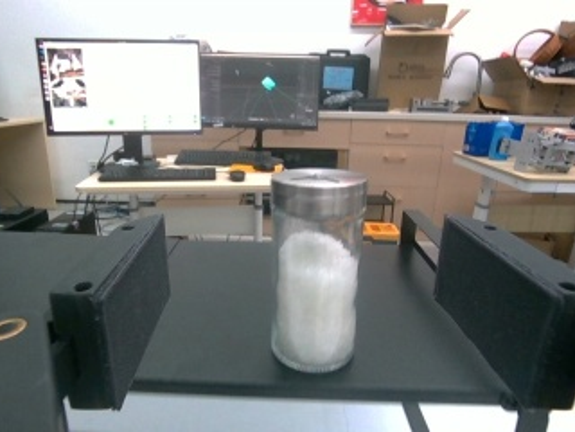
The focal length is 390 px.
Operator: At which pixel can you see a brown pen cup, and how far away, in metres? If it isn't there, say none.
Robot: none
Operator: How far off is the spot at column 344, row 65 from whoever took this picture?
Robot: 2.73 m
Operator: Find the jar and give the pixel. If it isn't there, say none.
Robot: column 317, row 270
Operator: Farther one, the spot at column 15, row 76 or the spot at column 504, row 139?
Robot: the spot at column 15, row 76
